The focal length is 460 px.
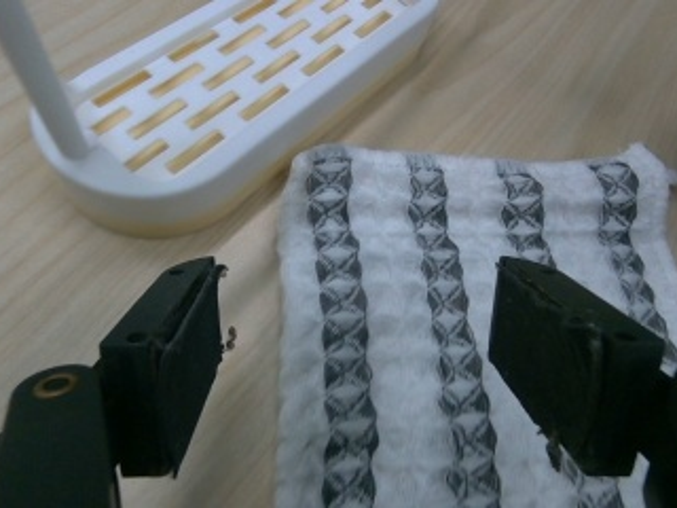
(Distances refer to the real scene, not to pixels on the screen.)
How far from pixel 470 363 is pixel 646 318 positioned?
6.5cm

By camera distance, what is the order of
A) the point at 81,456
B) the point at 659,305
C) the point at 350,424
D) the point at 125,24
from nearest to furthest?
1. the point at 81,456
2. the point at 350,424
3. the point at 659,305
4. the point at 125,24

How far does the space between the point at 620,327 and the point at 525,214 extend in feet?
0.32

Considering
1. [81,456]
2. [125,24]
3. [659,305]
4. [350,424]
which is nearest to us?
[81,456]

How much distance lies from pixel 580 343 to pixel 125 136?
0.14 m

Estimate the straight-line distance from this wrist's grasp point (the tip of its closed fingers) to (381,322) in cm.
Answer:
2.8

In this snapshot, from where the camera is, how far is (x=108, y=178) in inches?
4.88

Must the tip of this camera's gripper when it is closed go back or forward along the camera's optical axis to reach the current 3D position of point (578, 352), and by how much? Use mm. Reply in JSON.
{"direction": "back", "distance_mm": 44}

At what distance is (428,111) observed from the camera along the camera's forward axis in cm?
18.9

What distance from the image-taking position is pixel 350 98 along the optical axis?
17.0 centimetres

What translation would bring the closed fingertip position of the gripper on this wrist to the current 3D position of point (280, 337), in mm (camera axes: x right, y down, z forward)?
(-23, 18, 25)

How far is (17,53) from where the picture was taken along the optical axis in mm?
91

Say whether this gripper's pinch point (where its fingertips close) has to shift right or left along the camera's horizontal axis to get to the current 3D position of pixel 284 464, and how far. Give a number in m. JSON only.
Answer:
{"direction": "left", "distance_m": 0.019}

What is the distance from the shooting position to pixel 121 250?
0.14 metres

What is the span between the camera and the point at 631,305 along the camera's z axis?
156 millimetres

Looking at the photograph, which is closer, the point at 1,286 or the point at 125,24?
the point at 1,286

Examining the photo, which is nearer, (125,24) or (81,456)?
(81,456)

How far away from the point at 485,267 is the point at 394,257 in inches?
1.23

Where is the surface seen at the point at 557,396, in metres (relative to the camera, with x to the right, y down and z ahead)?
(0.035, 0.023, 0.074)

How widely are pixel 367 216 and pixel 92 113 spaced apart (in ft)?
0.32

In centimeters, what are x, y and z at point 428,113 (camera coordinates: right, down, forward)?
(3.6, -5.7, 18.8)

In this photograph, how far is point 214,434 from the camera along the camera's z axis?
0.12m

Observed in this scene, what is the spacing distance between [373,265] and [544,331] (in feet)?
0.24

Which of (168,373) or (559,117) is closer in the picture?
(168,373)

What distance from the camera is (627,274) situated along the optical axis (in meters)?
0.16

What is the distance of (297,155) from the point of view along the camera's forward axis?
0.15 meters

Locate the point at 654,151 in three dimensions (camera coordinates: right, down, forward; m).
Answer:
(0.135, -0.044, 0.201)
